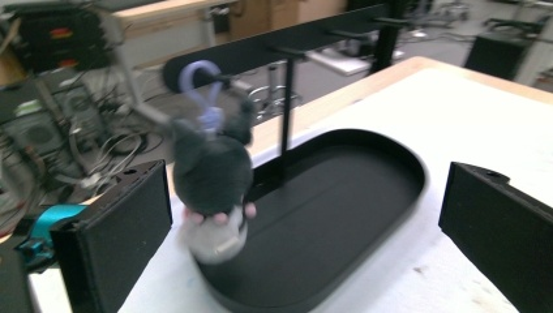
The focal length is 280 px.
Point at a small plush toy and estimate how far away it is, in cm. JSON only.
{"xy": [211, 171], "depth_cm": 20.6}
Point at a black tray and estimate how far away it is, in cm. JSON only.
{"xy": [333, 206], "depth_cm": 33.3}
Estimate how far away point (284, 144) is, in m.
0.327
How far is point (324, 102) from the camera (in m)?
0.565
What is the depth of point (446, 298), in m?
0.251
